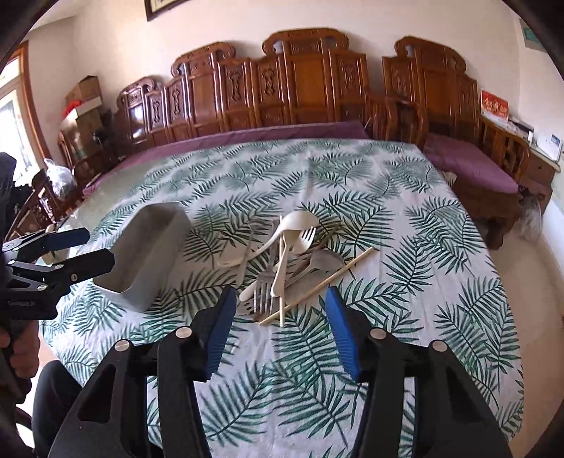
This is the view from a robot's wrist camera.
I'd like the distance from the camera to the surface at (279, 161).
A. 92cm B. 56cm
B
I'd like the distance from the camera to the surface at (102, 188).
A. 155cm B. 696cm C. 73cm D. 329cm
C
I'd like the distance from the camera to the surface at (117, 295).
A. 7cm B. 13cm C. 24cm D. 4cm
C
